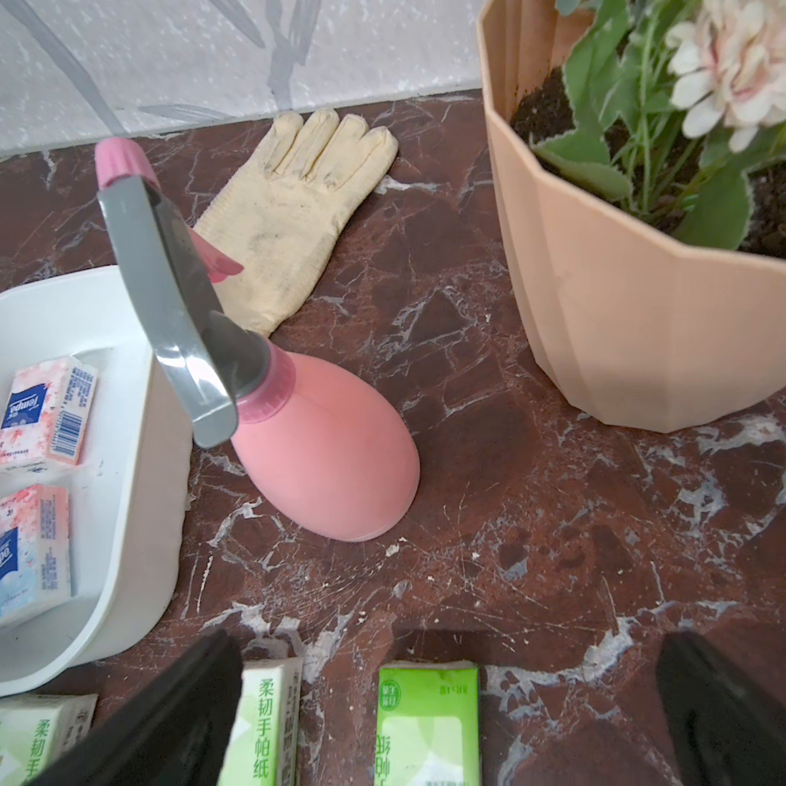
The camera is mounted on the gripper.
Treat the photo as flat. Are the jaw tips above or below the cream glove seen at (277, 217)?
Below
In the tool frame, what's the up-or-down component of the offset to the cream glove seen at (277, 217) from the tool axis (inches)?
1.8 inches up
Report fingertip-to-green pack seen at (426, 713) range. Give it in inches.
Roughly 6.2 inches
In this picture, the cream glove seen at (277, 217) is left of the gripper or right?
Left
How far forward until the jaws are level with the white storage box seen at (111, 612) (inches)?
Roughly 3.8 inches
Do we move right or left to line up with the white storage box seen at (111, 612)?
Left
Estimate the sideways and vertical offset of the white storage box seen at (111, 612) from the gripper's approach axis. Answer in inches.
7.0 inches left; 4.4 inches down
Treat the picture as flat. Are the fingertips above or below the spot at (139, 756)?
Above
